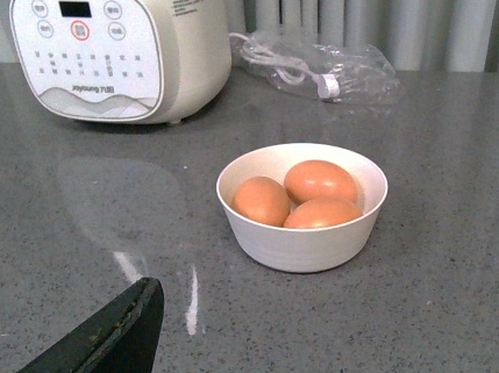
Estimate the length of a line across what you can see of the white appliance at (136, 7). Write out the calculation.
True span ≈ 21.2 cm
Edge pixels: (10, 18), (222, 0)
Apparent span = √((222 − 10)² + (18 − 0)²) = 213 px
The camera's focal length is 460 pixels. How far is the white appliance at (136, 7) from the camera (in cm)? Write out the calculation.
Depth = focal length × true span ÷ apparent span = 460 × 21.2 ÷ 213 = 45.8 cm
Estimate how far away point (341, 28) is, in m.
0.695
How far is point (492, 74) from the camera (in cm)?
70.5
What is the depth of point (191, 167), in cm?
44.0
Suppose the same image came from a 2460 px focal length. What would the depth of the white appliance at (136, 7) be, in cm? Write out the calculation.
Depth = focal length × true span ÷ apparent span = 2460 × 21.2 ÷ 213 = 244.8 cm
